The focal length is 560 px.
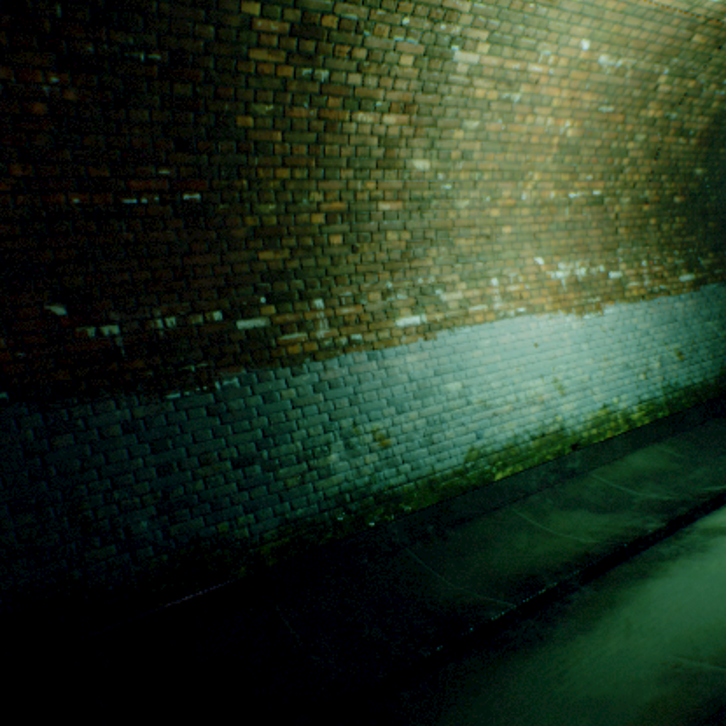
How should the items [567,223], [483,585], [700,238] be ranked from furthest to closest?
1. [700,238]
2. [567,223]
3. [483,585]

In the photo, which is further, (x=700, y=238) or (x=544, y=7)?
(x=700, y=238)

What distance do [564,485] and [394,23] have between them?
14.9ft

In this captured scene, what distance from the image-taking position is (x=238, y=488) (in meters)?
4.48

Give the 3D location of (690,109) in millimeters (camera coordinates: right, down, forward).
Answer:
(4214, -3216, 7308)

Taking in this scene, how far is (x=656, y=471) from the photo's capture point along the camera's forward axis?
6.03 metres

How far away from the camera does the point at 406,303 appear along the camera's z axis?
5639 millimetres

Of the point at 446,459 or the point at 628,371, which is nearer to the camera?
the point at 446,459

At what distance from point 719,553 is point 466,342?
9.88 ft

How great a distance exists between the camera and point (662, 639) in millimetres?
2896

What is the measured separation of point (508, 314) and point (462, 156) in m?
1.71

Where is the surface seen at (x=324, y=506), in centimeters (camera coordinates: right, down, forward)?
(-32, 126, 478)

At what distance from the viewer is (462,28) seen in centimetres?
504

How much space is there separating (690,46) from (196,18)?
5.47 meters

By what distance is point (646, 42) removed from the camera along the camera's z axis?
6.11 m

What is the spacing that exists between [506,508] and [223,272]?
11.2 ft

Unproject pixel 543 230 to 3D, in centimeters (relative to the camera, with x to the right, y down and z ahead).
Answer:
(215, -154, 669)

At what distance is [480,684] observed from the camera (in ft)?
9.74

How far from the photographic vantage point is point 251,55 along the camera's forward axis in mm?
4394

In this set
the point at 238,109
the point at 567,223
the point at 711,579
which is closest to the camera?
the point at 711,579

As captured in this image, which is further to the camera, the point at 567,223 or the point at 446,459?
the point at 567,223

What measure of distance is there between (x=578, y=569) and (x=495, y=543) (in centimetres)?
91

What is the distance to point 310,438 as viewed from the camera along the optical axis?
4.87 m
